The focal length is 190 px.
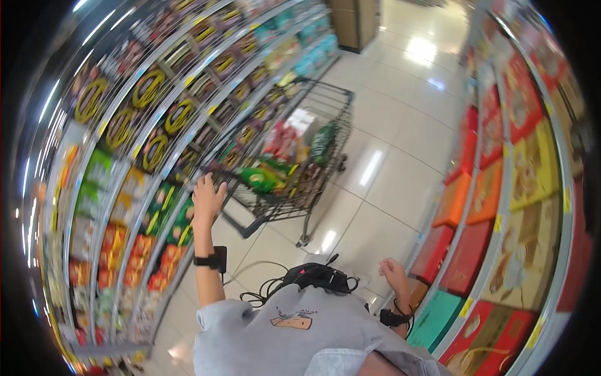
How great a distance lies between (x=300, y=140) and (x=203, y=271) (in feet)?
3.026

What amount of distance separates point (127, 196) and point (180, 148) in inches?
21.77

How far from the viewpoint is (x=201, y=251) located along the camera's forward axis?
37.4 centimetres

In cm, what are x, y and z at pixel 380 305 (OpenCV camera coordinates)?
(61.2, 94.1, 128.4)

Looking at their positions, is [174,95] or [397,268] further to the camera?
[174,95]

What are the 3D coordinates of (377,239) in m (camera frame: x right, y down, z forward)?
(0.649, 0.443, 1.612)

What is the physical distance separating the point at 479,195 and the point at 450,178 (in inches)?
19.68

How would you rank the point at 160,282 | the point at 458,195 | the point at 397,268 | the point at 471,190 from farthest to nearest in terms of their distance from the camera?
the point at 160,282 > the point at 458,195 > the point at 471,190 > the point at 397,268

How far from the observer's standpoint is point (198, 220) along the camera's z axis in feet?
1.292

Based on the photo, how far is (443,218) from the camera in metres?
1.039

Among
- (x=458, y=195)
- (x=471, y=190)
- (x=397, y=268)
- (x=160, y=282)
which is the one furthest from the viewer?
(x=160, y=282)

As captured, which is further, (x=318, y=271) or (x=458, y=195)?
(x=458, y=195)

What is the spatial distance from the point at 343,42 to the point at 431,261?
2618mm

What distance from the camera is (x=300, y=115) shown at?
3.910ft

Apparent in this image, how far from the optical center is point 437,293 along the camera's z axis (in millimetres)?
741

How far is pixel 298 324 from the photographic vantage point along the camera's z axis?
20.7 cm

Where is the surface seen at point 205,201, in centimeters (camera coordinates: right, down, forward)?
(-23.8, 2.6, 41.9)

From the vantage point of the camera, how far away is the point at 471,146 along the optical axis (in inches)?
42.51

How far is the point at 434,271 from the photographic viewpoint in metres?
0.906

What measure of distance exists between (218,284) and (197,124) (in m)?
1.220

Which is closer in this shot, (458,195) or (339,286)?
(339,286)

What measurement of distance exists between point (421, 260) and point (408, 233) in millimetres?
419

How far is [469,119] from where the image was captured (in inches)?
48.13
